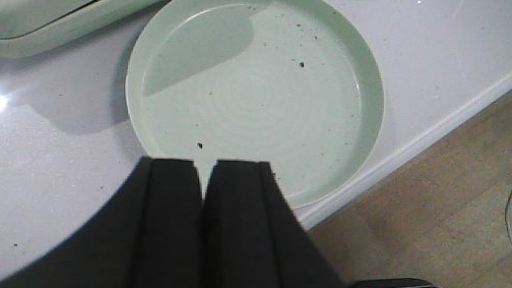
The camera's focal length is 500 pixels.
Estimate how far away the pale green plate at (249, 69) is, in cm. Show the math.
Physical size ≈ 18.6 cm
Opposite edges: (131, 56), (381, 119)
Apparent size = √((381 − 131)² + (119 − 56)²) = 258 px
Depth = focal length × physical size ÷ apparent size = 500 × 18.6 ÷ 258 = 36.0 cm
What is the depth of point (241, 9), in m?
0.409
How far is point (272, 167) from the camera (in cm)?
35.3
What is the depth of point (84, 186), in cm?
34.3
